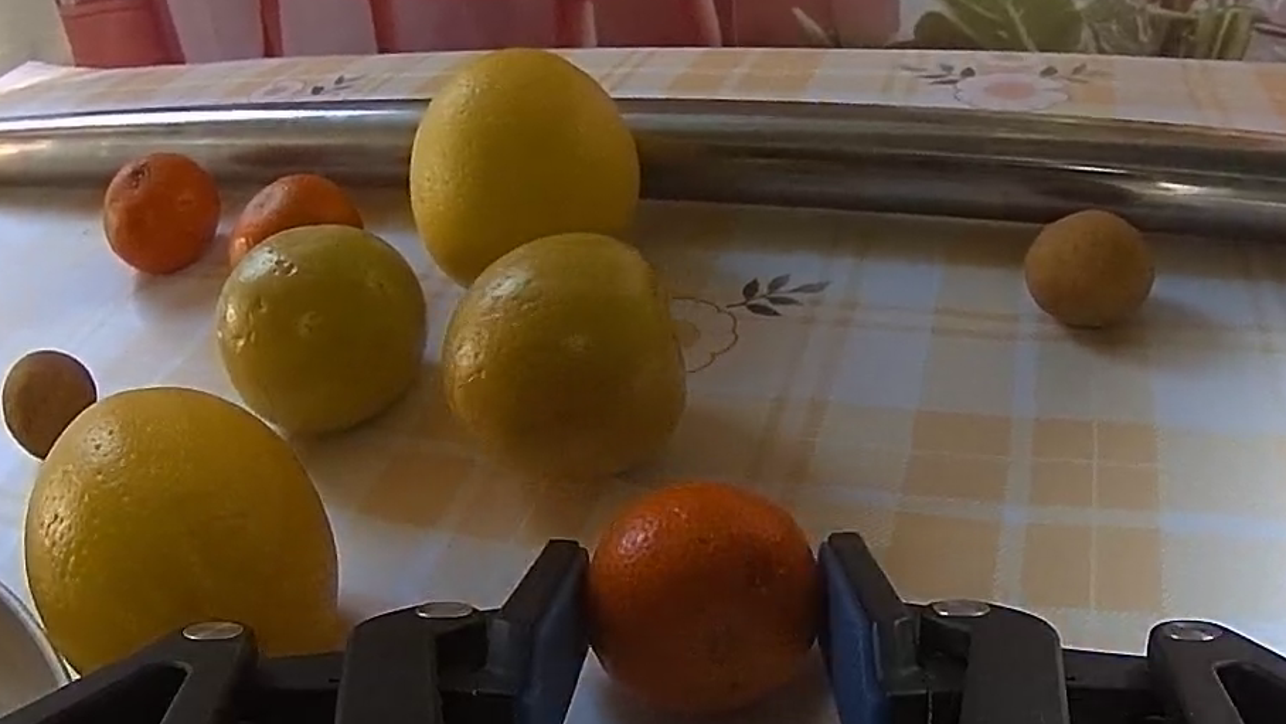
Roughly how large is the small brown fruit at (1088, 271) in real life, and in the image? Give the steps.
Physical span: about 2.5 cm
Endpoints: (1062, 218), (1115, 323)
Apparent span = sqrt((1115 - 1062)^2 + (323 - 218)^2) = 118 px
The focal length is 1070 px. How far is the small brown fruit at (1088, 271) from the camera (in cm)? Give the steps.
Depth = focal length * physical span / apparent span = 1070 * 2.5 / 118 = 22.7 cm
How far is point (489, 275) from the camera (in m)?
0.191
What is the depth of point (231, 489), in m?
0.145
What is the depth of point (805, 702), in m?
0.158
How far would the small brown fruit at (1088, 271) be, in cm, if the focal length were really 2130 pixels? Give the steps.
Depth = focal length * physical span / apparent span = 2130 * 2.5 / 118 = 45.1 cm
